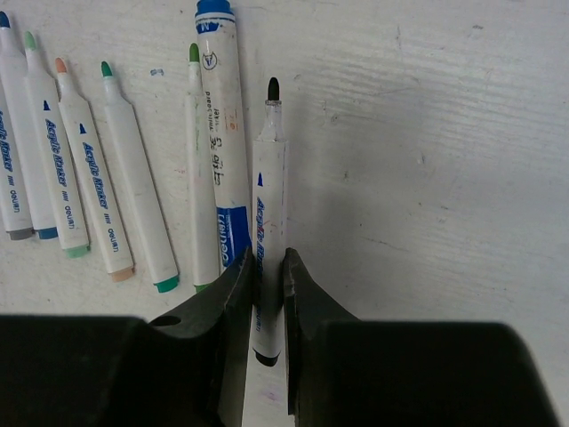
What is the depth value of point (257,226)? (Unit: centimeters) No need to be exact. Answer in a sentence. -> The distance from the camera to point (257,226) comes out to 13 centimeters.
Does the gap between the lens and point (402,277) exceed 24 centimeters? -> No
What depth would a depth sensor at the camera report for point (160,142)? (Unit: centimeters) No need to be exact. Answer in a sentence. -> Measured from the camera, point (160,142) is 16 centimeters away.
